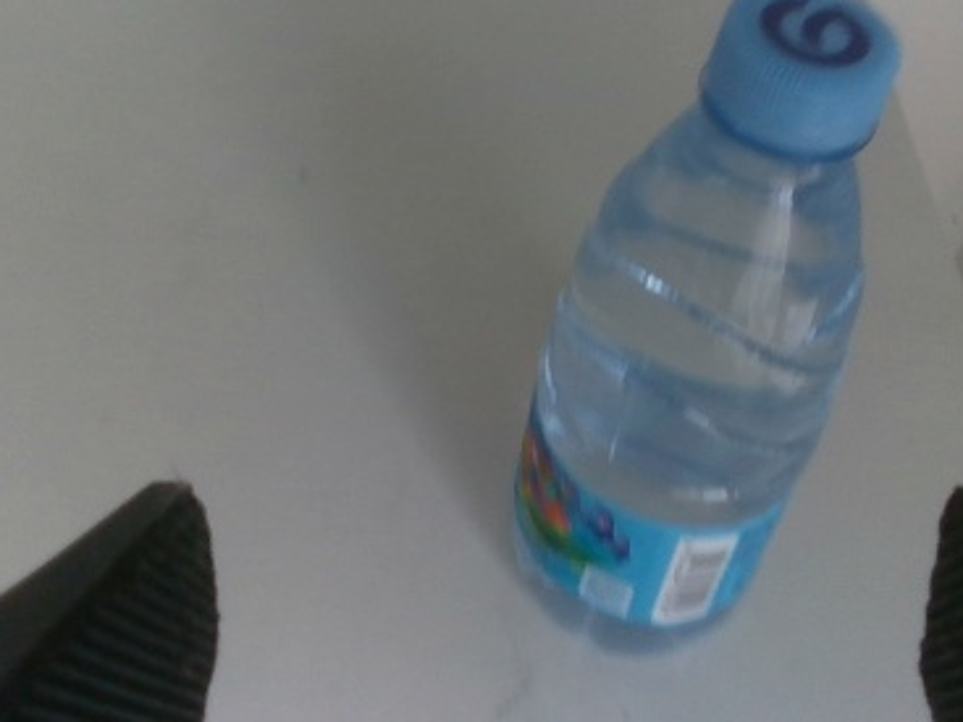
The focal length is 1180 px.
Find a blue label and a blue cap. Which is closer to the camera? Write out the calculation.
Blue label: pixel (657, 573), depth ≈ 26.3 cm
Blue cap: pixel (804, 64), depth ≈ 20.3 cm
Depths: 20.3 < 26.3
Answer: blue cap
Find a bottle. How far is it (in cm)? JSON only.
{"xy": [638, 442], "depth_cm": 24.9}
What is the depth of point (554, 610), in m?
0.294
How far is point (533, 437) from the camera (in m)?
0.274
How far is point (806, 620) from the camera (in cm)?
31.1
